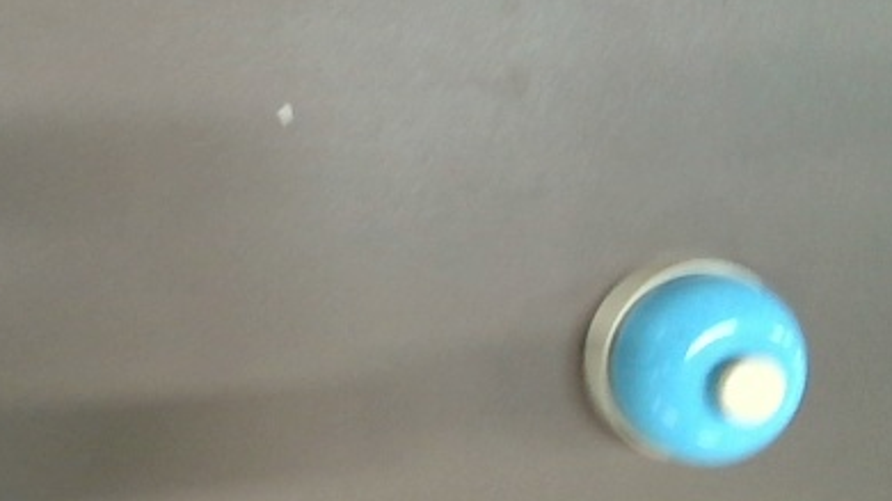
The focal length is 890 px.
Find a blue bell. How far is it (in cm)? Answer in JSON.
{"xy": [696, 364], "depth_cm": 25.4}
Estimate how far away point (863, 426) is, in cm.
30.4
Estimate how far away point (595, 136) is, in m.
0.276
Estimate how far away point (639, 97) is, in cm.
27.6
